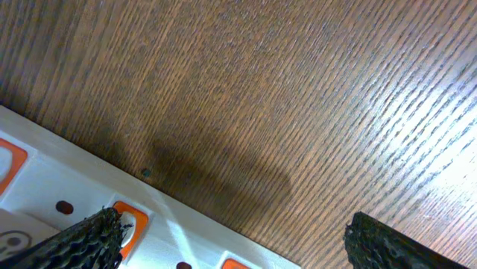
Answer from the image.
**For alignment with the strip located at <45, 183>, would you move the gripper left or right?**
left

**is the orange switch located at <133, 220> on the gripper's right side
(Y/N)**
N

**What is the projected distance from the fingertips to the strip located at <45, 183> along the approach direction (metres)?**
0.007 m

